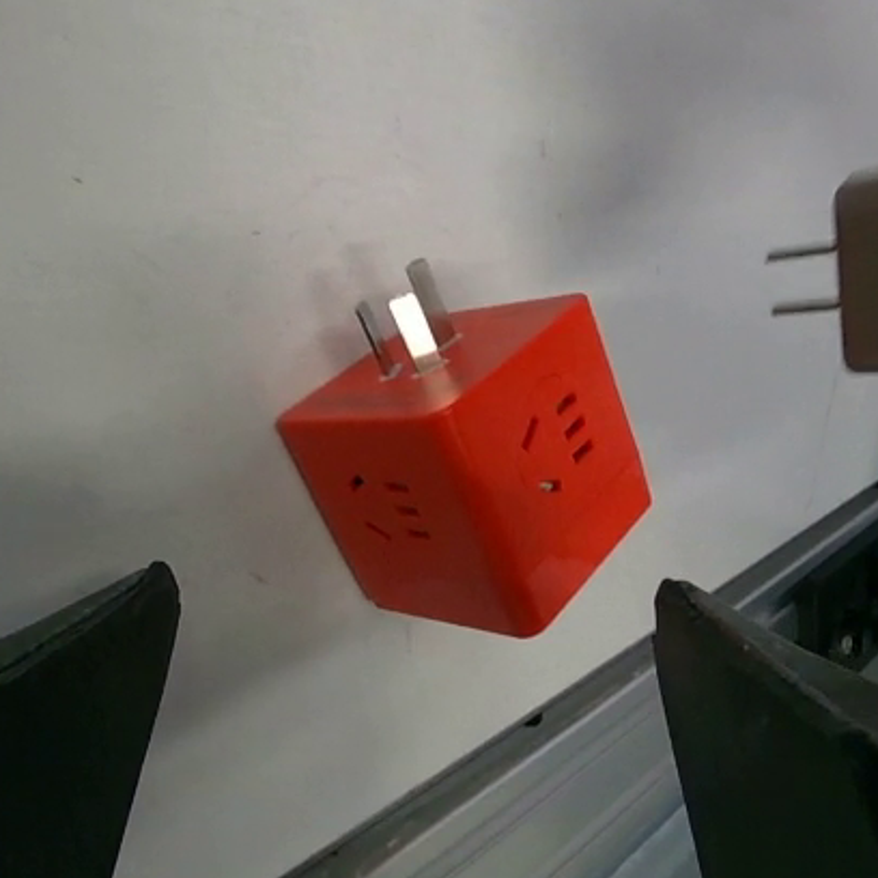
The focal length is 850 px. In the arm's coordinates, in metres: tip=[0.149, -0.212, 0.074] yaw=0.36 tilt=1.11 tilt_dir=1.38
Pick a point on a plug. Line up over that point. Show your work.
Plug: pixel (472, 465)
Going straight down, the gripper lands at: (216, 565)
Error right in the picture ≈ 0.022 m
Error up in the picture ≈ 0.024 m
Picture right, in the arm's axes = (cos(yaw), sin(yaw)) = (cos(0.36), sin(0.36)) = (0.936, 0.352)
Picture up, in the arm's axes = (-sin(yaw), cos(yaw)) = (-0.352, 0.936)
Move = error right × picture right + error up × picture up = 0.022 × (0.936, 0.352) + 0.024 × (-0.352, 0.936) = (0.012, 0.030) m
Target = tip + move = (0.149, -0.212) + (0.012, 0.030) = (0.161, -0.182) m
Distance to move = √(0.012² + 0.030²) = 0.032 m
Lined up already (within 0.02 m)? 0.032 ≥ 0.02, so no
